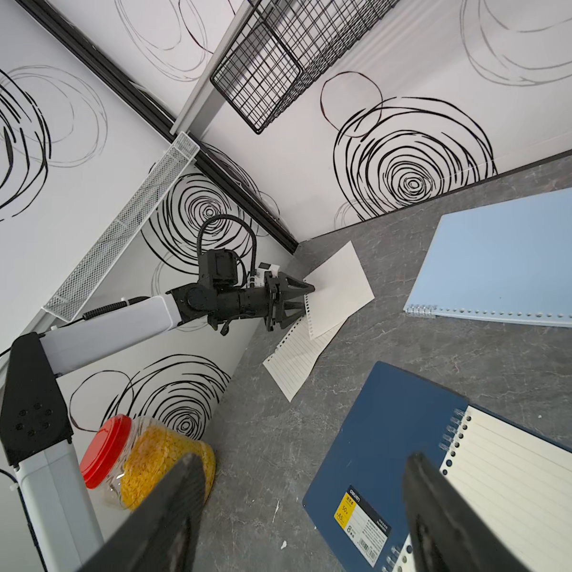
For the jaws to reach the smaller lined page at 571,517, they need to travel 0.21 m right, 0.18 m down and 0.09 m forward.
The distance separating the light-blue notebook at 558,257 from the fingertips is 0.41 m.
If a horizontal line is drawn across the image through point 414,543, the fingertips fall above it.
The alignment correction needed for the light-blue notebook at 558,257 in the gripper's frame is 0.29 m right and 0.05 m down.
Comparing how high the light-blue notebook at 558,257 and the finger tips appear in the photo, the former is higher.
